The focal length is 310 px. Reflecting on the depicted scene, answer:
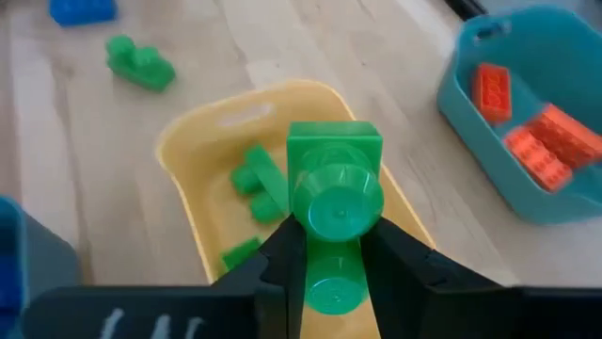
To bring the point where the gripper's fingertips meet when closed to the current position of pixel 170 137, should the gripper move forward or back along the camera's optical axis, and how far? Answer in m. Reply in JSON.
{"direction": "forward", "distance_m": 0.102}

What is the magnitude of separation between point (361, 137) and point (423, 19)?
1.262 ft

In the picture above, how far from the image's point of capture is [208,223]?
9.91 inches

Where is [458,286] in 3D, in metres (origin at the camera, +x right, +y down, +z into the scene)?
(0.029, 0.022, 0.056)

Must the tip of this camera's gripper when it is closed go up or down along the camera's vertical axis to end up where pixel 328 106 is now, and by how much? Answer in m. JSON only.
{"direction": "up", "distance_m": 0.070}

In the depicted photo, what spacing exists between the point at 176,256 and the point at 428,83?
1.055 feet

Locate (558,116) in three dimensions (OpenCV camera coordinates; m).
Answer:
(0.254, -0.054, 0.297)

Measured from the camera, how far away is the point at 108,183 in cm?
27.4

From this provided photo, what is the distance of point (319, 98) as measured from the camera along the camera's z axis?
0.245m

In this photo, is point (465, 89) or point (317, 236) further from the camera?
point (465, 89)

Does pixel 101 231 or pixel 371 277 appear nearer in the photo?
pixel 371 277

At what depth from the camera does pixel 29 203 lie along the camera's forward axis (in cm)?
26.1

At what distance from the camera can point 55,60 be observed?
330 millimetres

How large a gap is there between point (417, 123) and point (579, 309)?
0.314m

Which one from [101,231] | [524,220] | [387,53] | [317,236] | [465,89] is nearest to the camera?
[317,236]

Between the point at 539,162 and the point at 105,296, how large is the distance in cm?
35.4

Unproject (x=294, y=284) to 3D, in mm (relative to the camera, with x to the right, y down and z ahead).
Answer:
(-2, 26, 69)

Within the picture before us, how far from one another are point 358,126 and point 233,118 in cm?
15.6

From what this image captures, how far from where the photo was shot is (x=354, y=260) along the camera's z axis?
9.7 cm

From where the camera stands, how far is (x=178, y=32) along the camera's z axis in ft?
1.182

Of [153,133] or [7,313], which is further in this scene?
[153,133]

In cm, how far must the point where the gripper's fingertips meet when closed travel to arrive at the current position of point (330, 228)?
2.3

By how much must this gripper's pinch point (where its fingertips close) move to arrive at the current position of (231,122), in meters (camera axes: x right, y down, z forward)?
(-0.066, -0.056, 0.132)

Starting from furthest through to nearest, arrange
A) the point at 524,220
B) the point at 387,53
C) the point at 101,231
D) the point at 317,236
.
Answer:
1. the point at 387,53
2. the point at 524,220
3. the point at 101,231
4. the point at 317,236

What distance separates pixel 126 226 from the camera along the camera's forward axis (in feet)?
0.850

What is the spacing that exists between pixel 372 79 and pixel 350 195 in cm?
29.6

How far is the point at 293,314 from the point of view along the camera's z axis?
0.230 ft
